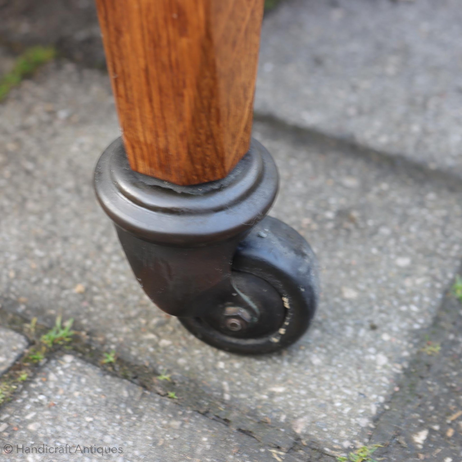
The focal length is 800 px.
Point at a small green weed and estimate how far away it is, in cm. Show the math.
Position in the image: (58, 333)
Opposite edges: (44, 343), (73, 321)
Apparent size = √((73 − 44)² + (343 − 321)²) = 36 px
Physical size ≈ 1.3 cm
Depth = focal length × physical size / apparent size = 800 × 1.3 / 36 = 28.9 cm
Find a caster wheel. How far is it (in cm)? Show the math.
Position in the image: (264, 294)
Opposite edges: (228, 350), (299, 236)
Apparent size = √((299 − 228)² + (350 − 236)²) = 134 px
Physical size ≈ 4.5 cm
Depth = focal length × physical size / apparent size = 800 × 4.5 / 134 = 26.9 cm
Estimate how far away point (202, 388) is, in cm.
27.8
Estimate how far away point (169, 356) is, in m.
0.29
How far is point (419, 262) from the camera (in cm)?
32.2
